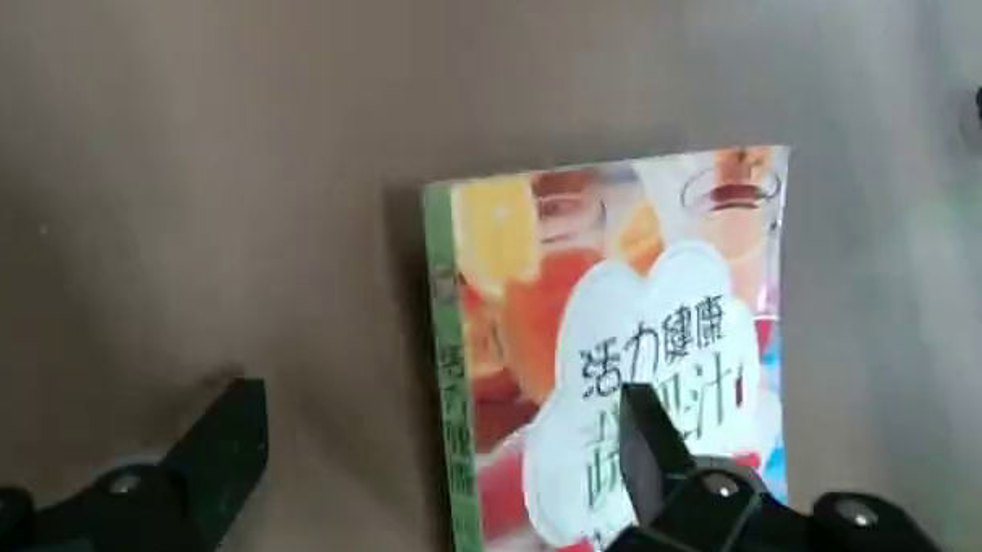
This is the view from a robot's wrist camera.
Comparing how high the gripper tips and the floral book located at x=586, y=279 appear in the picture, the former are lower.
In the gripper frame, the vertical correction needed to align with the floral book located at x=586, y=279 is 19 mm up.
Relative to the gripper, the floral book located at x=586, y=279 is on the right.
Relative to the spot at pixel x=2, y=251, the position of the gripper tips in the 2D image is lower.
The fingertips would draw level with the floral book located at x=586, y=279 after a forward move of 38 mm.
